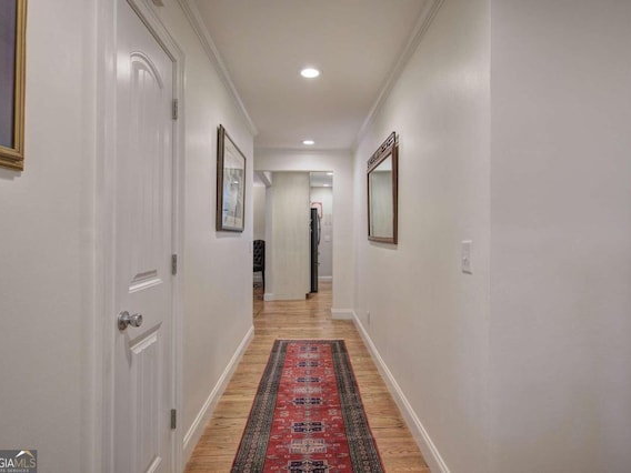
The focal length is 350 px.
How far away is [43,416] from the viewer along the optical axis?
883mm

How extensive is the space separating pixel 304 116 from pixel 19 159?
305cm

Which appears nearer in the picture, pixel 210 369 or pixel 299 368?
pixel 210 369

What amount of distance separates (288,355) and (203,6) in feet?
9.65

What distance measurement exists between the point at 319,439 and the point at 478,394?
113 cm

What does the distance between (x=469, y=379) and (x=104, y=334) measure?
135 cm

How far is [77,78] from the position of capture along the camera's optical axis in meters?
0.99

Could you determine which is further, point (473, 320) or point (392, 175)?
point (392, 175)

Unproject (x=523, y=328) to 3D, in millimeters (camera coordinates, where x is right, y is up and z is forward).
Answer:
(765, -336, 1253)

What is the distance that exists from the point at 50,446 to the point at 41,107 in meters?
0.86

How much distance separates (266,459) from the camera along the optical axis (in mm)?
1881

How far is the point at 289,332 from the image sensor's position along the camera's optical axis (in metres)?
4.33

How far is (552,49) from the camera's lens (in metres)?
1.26

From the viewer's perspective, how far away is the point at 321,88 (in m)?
2.91

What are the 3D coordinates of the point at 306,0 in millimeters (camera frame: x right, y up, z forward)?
(-48, 1237, 1816)

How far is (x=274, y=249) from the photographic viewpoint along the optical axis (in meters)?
6.48

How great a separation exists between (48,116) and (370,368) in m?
2.99

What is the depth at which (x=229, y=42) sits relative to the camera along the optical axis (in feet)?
7.36

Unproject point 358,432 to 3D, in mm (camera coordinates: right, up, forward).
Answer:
(264, -1205, 2123)

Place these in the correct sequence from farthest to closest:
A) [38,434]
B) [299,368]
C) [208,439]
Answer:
[299,368] → [208,439] → [38,434]

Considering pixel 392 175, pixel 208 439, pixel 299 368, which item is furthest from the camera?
pixel 299 368

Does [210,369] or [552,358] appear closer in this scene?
[552,358]

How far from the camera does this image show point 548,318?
1263mm
